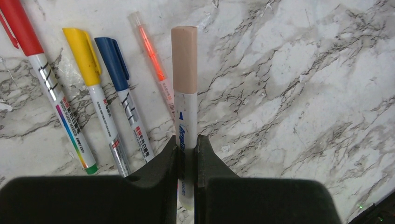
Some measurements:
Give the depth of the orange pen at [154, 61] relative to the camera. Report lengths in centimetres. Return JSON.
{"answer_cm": 16.9}
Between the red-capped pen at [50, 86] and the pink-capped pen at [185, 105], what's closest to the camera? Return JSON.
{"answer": "pink-capped pen"}
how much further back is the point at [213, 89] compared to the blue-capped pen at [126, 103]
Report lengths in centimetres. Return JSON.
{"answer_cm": 3.3}
